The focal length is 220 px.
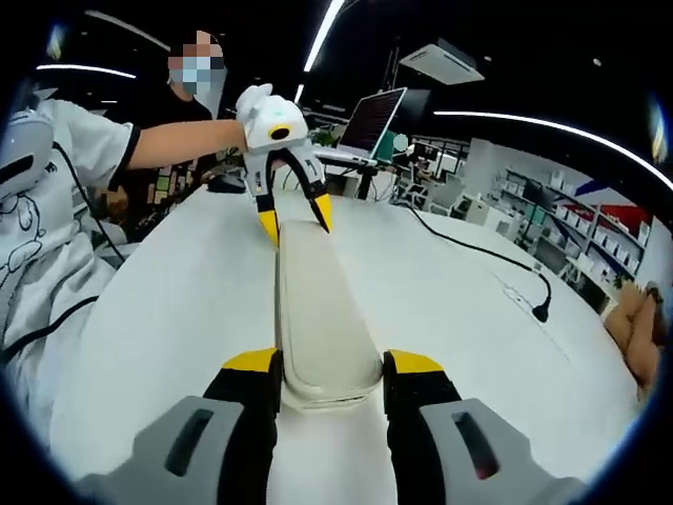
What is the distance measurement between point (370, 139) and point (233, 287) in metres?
0.553

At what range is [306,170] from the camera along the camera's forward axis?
0.915ft

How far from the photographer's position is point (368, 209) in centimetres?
55.9

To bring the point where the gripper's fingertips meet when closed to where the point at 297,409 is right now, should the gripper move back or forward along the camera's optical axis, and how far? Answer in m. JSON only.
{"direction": "back", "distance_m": 0.022}

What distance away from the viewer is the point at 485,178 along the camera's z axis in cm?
438.4

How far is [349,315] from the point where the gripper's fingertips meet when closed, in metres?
0.022

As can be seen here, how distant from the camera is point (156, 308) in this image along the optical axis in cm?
14.4

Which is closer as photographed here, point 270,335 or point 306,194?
point 270,335

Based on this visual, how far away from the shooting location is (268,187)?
0.885ft

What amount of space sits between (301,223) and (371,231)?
0.177m

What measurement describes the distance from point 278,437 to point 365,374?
6.5cm

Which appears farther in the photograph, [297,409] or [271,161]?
[271,161]

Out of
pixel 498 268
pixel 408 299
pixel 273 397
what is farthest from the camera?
pixel 498 268

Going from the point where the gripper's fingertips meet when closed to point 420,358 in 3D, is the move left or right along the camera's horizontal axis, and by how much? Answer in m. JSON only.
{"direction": "right", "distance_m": 0.031}

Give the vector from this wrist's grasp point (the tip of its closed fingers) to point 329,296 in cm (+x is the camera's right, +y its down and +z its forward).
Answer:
(-1.4, -2.3, 3.3)

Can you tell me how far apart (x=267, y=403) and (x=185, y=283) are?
17.2 centimetres

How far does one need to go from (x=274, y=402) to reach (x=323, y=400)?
2.8cm

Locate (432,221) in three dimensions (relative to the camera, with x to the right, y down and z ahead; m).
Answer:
(0.305, -0.095, 0.632)

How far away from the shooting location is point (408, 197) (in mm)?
3915

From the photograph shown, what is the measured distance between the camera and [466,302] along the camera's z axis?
0.258m

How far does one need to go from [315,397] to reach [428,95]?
196.0cm

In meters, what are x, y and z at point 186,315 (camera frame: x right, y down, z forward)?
(-0.123, 0.053, 0.152)

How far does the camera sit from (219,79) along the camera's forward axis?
3.503 meters

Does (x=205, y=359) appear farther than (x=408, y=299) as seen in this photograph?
No

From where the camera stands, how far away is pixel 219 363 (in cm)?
12.5

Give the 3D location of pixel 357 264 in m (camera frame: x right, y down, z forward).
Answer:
(0.031, 0.016, 0.291)

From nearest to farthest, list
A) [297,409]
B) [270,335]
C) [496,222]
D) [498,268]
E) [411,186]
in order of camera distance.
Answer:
[297,409] < [270,335] < [498,268] < [496,222] < [411,186]
